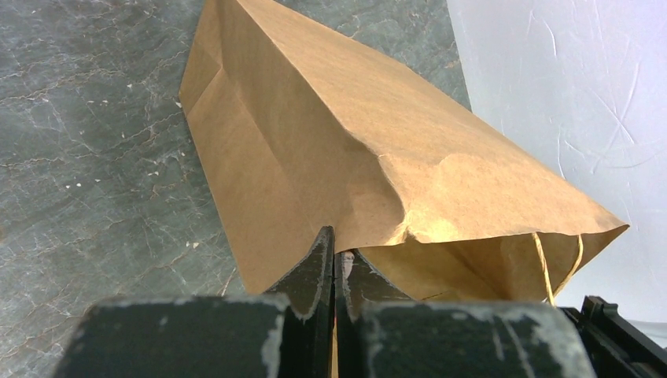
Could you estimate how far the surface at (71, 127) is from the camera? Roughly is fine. The surface at (71, 127) sits about 28 centimetres away.
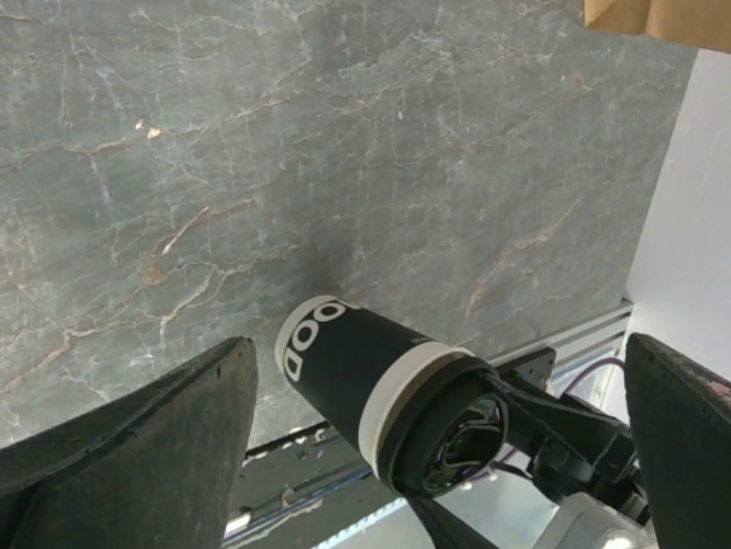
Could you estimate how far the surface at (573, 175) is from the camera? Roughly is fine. The surface at (573, 175) sits about 61 centimetres away.
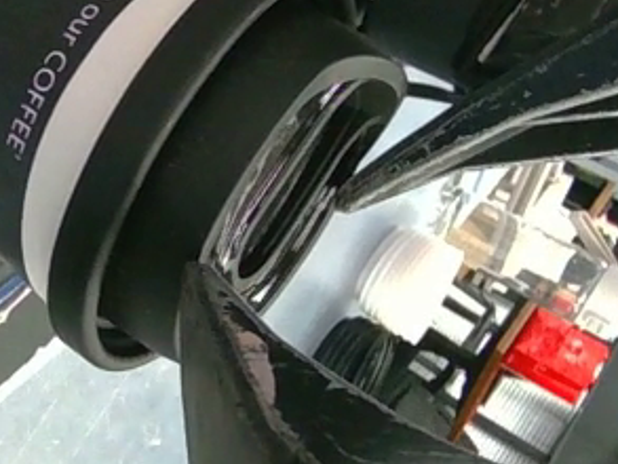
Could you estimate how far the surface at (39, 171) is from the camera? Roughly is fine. The surface at (39, 171) sits about 15 centimetres away.
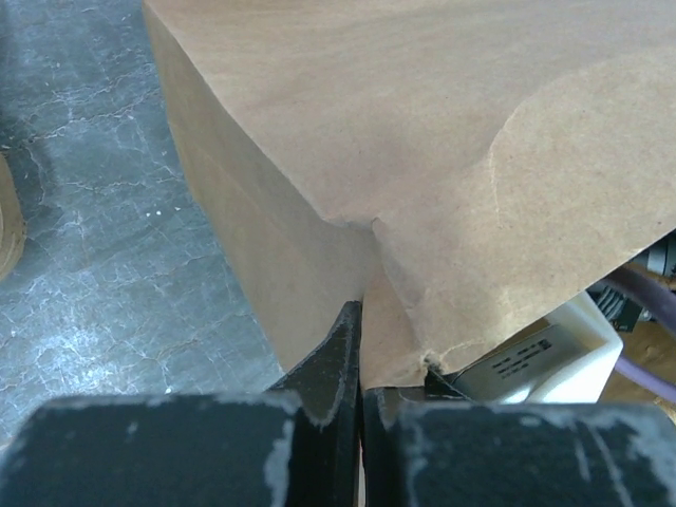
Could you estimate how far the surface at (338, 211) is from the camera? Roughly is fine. The surface at (338, 211) sits about 11 centimetres away.
